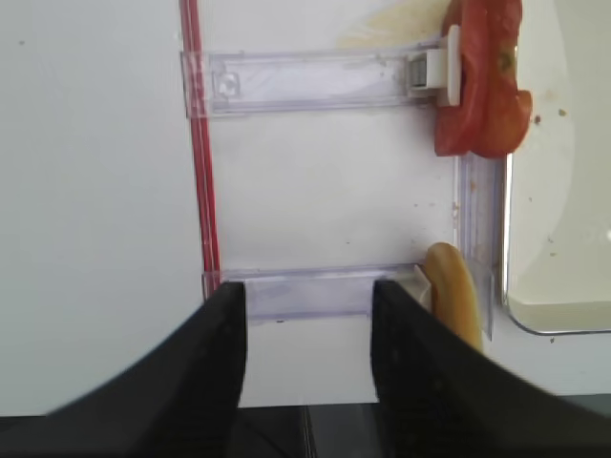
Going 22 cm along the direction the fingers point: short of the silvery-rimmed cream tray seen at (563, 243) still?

no

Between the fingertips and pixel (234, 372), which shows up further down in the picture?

pixel (234, 372)

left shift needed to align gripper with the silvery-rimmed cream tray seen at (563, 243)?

no

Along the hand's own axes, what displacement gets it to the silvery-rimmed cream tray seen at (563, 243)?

16.8 cm to the right, 6.4 cm down, 17.3 cm forward

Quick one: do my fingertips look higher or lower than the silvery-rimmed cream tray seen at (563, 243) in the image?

lower

